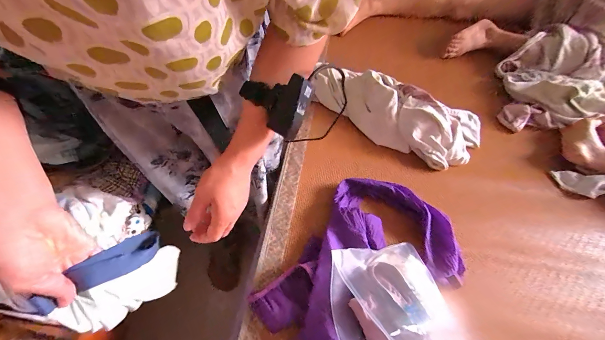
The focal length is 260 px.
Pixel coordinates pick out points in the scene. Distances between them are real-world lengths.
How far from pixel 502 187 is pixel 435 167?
37.1 cm

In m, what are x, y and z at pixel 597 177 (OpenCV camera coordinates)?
(0.735, 0.018, 0.646)

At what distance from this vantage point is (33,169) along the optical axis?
0.256 m

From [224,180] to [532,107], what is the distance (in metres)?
0.883

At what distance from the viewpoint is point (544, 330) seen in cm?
49.8

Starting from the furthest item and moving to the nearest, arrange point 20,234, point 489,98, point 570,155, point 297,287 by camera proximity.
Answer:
point 489,98 → point 570,155 → point 297,287 → point 20,234

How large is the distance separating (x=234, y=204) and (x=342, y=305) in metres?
0.273

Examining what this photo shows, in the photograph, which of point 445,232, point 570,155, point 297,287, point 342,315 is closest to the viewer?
point 342,315

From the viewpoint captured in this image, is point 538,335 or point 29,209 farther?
point 538,335

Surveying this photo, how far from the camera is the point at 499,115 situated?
80.4 centimetres

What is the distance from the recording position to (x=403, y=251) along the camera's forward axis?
0.536m

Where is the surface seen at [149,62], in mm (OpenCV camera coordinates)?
(-127, -90, 215)

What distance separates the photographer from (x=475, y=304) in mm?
571

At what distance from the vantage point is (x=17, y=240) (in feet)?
0.754

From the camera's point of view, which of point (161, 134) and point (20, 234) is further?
point (161, 134)

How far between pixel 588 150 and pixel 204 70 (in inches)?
37.10

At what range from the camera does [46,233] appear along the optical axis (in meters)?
0.250

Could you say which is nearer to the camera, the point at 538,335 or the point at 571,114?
the point at 538,335

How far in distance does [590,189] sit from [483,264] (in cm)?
33.9

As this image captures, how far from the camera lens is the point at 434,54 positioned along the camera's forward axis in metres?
1.011

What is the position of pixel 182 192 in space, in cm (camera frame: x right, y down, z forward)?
(-26.8, 5.1, 57.9)

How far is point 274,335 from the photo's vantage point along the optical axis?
0.455 m

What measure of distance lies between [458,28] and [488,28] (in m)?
0.094
